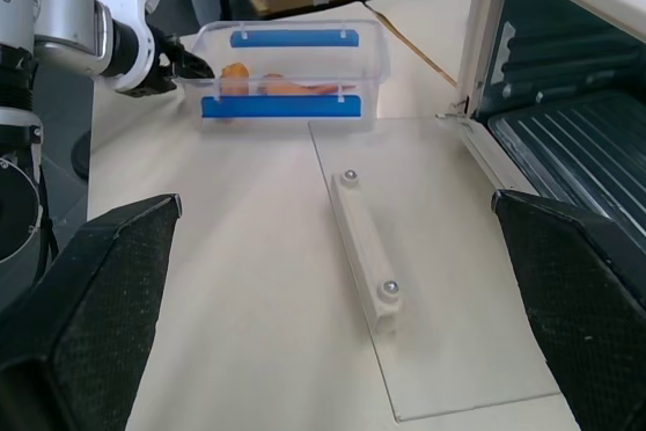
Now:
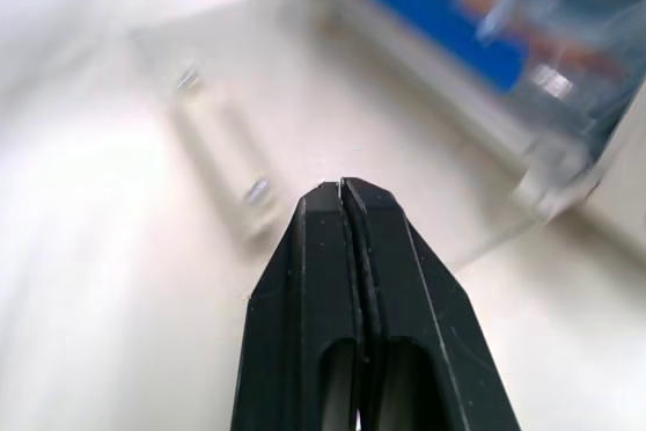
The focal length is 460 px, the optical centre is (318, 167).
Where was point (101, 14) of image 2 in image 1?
hidden
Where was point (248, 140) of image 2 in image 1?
[385, 246]
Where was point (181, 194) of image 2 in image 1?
[330, 278]
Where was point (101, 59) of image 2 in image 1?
[286, 142]
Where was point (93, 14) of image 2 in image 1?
hidden
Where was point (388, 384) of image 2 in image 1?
on the gripper
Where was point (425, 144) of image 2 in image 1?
hidden
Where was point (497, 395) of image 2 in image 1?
on the gripper
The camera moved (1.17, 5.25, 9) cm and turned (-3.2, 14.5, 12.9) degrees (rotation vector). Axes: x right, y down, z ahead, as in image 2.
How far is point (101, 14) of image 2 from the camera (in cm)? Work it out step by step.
Match in image 1: hidden, so can't triangulate
Depth by eye: about 39.7 cm
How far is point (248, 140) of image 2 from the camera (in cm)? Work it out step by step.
Match in image 1: (385, 246)
Lens distortion: small
Without the rotation = (385, 246) rotated by (3.2, -14.5, -12.9) degrees = (282, 216)
Shift in y = 216 - 140 = 76 px
Pixels from centre = 216 - 167 = 49 px
Depth = (focal length * move down - pixels from centre * move ahead) / shift = (460 * 5.25 - 49 * 9) / 76 = (2415 - 441) / 76 = 1974 / 76 = 26.0 cm
